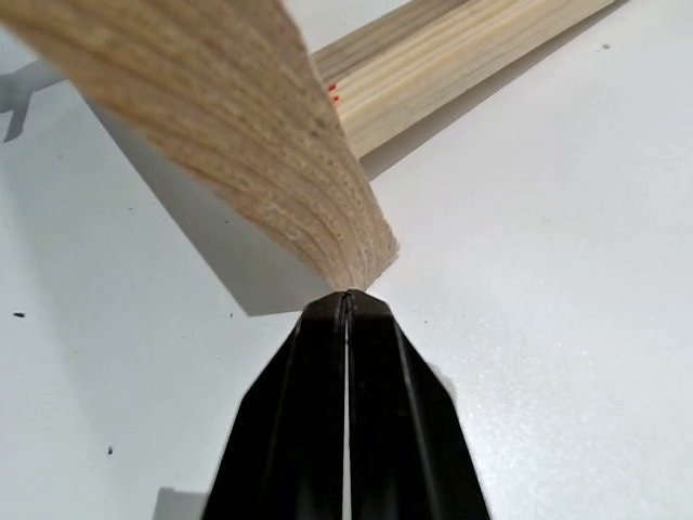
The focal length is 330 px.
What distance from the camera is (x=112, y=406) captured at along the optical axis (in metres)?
0.113

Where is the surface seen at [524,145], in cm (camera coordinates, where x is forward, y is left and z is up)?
(12.4, -6.7, 5.0)

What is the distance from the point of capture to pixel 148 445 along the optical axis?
10.4cm

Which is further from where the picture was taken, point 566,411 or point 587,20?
point 587,20

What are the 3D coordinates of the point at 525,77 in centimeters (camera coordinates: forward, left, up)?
(13.7, -7.5, 8.4)

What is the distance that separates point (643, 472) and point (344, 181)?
0.325 ft

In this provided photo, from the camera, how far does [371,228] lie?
8.8 cm

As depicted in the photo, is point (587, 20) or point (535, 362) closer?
point (535, 362)

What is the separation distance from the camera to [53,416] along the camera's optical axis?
116 mm

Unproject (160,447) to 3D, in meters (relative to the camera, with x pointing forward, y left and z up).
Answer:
(0.103, 0.058, -0.053)

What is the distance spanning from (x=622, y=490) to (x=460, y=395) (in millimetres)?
41

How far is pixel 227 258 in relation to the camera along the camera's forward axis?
0.427ft

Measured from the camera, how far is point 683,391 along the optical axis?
0.083m

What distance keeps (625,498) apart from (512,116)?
0.128 metres

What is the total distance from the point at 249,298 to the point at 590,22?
7.40 inches

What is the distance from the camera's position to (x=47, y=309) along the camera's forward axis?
13.9cm

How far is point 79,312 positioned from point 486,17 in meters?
0.186

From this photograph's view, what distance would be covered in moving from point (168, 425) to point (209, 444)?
0.66 inches

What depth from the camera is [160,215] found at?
0.149m

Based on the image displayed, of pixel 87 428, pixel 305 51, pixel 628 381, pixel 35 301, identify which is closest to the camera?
pixel 305 51

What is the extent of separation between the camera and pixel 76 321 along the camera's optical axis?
0.133m

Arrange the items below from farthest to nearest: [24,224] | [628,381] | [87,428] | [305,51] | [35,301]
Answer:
[24,224], [35,301], [87,428], [628,381], [305,51]
